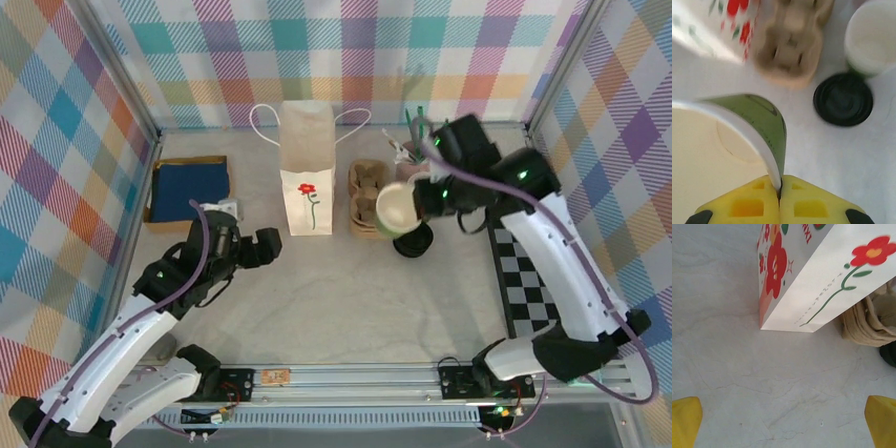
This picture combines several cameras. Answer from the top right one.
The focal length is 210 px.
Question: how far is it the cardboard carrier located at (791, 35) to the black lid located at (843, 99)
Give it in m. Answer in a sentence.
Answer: The distance separating the cardboard carrier located at (791, 35) and the black lid located at (843, 99) is roughly 0.141 m.

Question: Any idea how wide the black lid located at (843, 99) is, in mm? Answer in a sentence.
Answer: In reality, the black lid located at (843, 99) is 93 mm wide.

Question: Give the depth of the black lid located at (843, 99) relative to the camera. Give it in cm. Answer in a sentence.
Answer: The black lid located at (843, 99) lies at roughly 36.9 cm from the camera.

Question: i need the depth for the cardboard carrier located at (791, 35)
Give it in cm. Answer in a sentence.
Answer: Measured from the camera, the cardboard carrier located at (791, 35) is 36.0 cm away.

